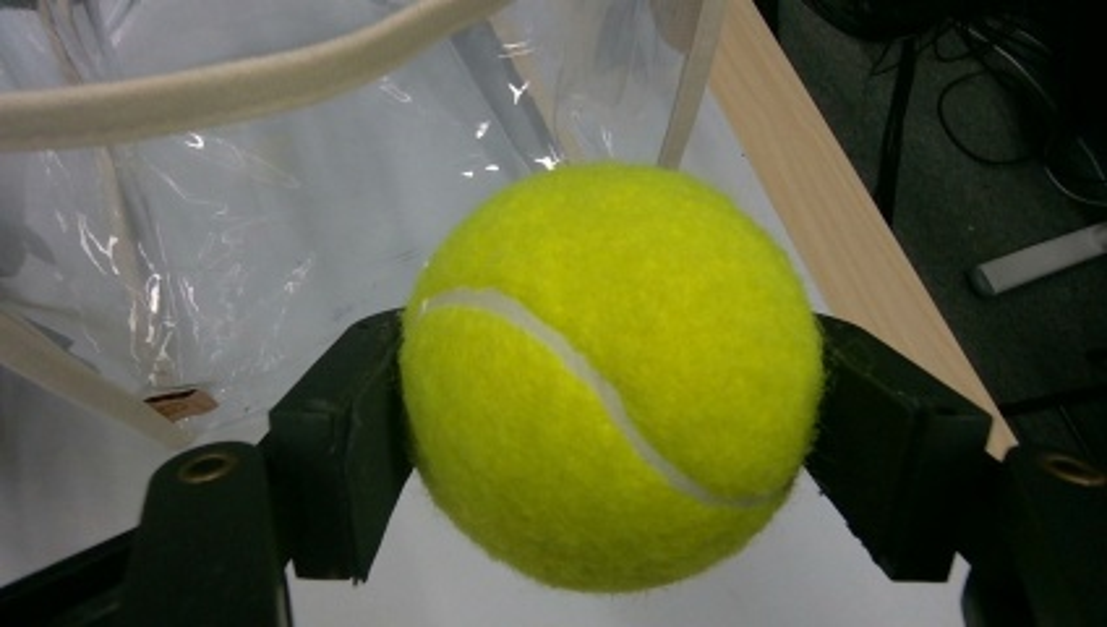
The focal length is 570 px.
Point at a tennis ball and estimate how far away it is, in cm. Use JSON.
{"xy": [612, 351], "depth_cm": 6.4}
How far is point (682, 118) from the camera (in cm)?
22.7
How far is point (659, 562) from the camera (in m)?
0.070
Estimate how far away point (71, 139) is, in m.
0.088
